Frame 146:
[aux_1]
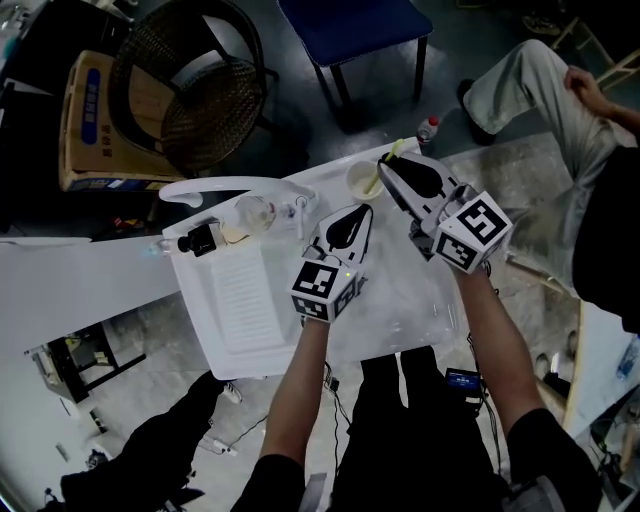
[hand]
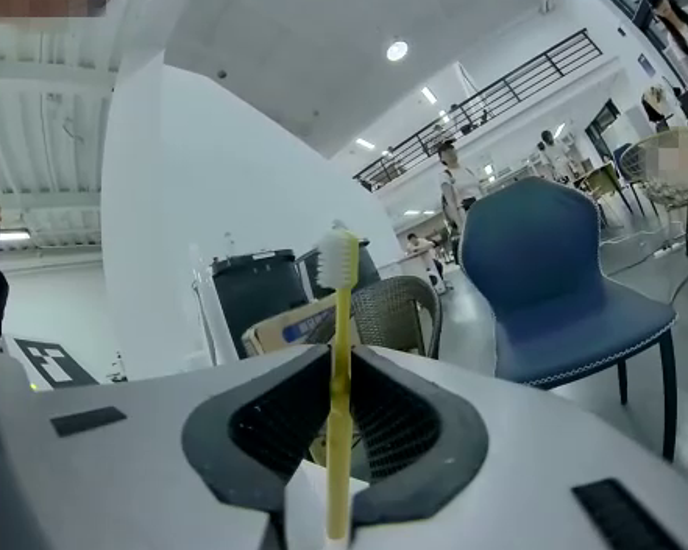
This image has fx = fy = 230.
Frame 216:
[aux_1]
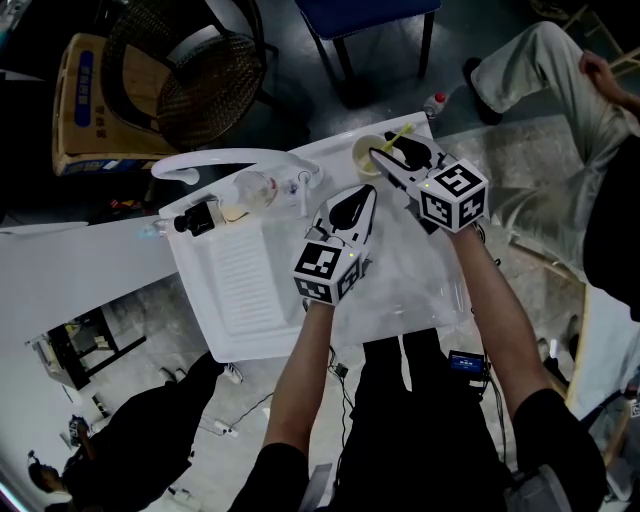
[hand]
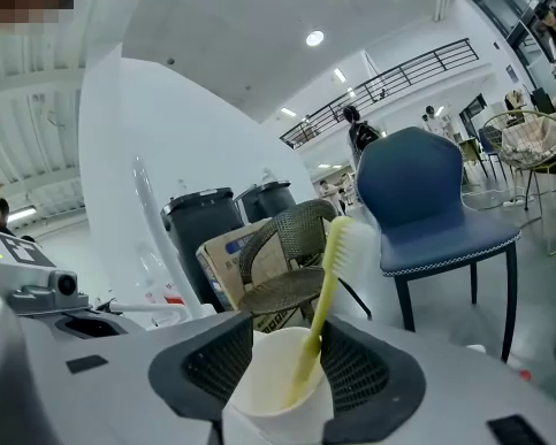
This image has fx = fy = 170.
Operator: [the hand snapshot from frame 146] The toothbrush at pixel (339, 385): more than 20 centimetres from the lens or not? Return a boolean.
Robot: False
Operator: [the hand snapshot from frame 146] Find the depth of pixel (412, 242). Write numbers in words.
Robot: Four hundred seventeen centimetres.
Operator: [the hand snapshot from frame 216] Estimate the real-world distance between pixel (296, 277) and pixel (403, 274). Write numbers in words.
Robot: Forty-six centimetres.
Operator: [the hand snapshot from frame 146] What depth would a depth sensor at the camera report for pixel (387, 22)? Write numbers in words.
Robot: Three hundred seven centimetres.
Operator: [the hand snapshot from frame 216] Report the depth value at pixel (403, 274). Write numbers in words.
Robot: Thirty-six centimetres.
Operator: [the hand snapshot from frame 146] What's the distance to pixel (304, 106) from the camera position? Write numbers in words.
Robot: Four hundred eighty-eight centimetres.
